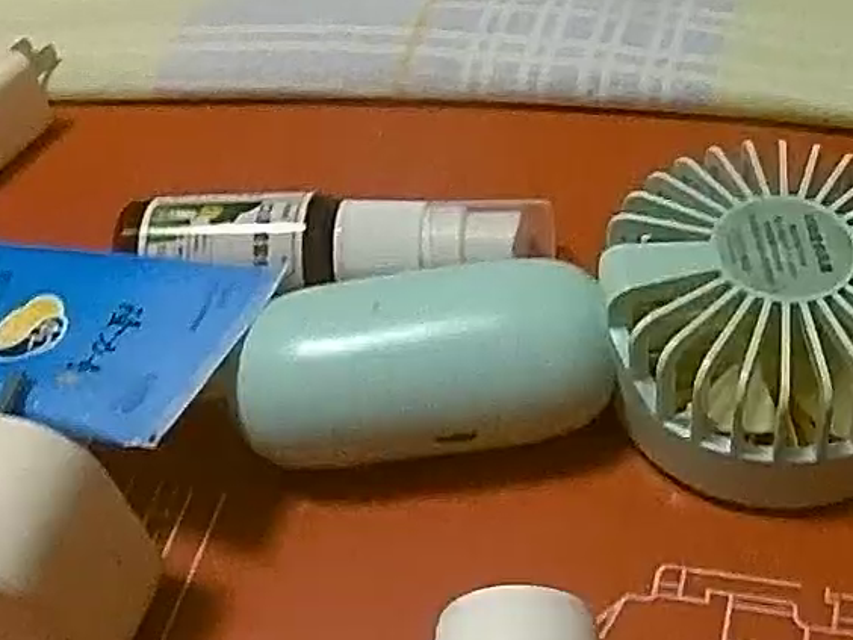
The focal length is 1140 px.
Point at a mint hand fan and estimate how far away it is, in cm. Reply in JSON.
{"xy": [673, 353], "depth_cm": 17.7}
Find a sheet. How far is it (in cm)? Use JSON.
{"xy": [825, 580], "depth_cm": 18.4}
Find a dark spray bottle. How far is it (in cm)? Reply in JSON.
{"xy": [341, 232], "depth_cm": 21.5}
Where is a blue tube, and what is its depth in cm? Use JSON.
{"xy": [8, 330], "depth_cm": 20.5}
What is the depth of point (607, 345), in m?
0.19
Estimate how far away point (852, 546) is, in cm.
18.7
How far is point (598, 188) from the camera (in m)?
0.24
